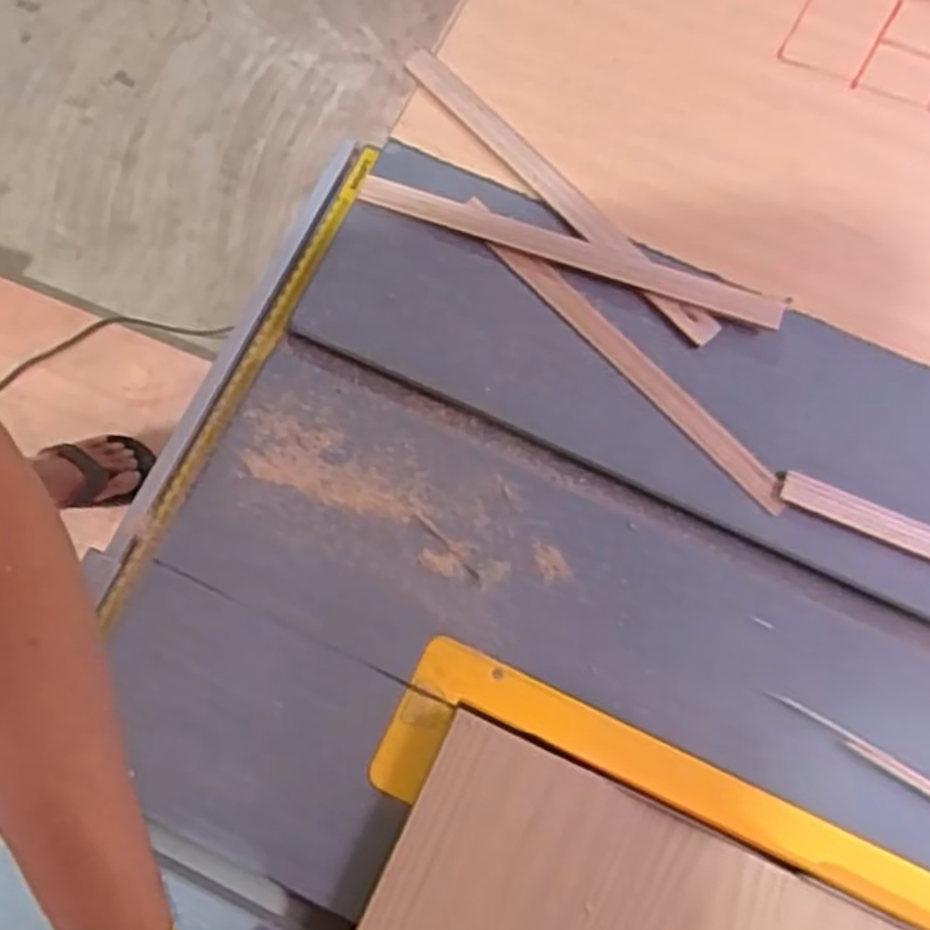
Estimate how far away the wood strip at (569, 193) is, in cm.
57.6
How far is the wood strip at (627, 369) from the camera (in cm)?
55.2
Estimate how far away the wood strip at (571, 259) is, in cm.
56.5
